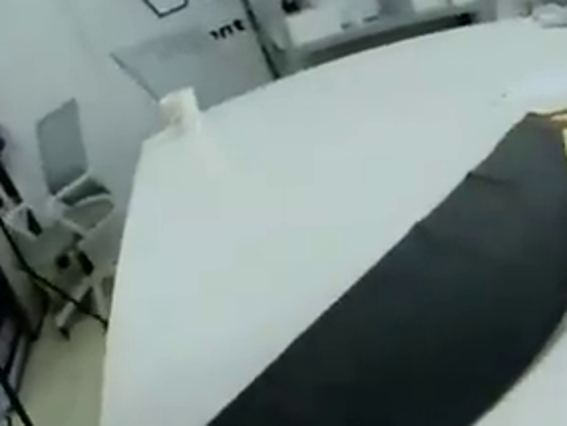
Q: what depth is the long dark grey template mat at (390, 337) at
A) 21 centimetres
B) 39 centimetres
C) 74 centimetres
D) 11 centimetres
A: A
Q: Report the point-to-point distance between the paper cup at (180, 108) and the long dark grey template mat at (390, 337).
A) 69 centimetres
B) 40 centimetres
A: A
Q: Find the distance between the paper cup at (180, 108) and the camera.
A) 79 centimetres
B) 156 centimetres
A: A
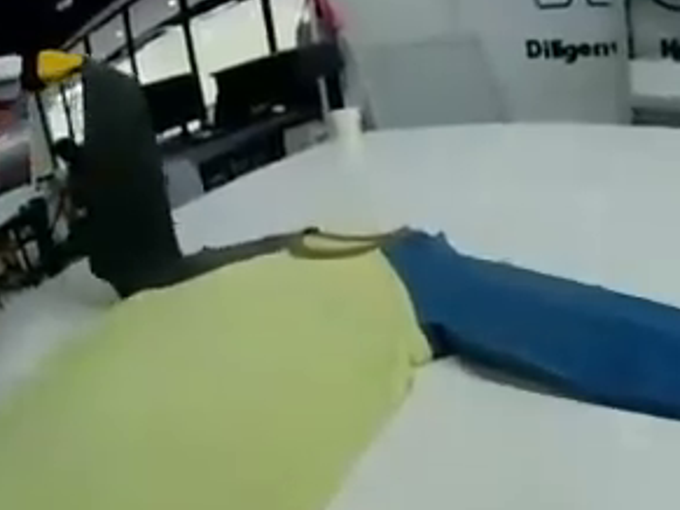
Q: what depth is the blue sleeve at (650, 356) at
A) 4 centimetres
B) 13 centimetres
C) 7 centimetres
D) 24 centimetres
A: D
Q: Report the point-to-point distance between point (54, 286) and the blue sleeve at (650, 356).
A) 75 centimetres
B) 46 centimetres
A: A
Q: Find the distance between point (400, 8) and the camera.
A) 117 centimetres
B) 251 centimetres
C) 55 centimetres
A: B
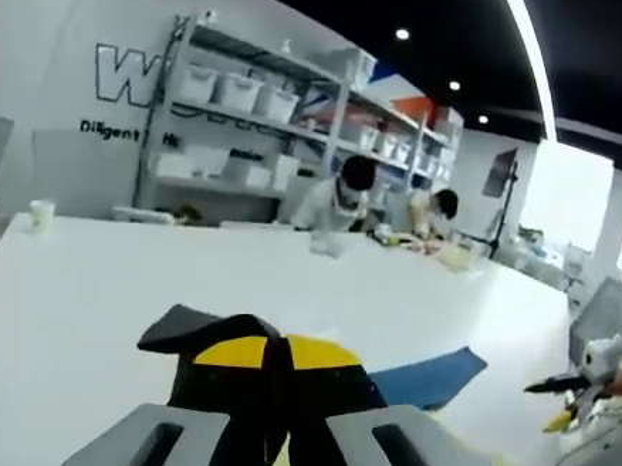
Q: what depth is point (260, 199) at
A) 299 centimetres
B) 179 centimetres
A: A
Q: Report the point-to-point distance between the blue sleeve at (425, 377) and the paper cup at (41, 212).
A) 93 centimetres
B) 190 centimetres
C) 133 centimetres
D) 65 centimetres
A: A
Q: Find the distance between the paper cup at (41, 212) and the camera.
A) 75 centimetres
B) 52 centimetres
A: B
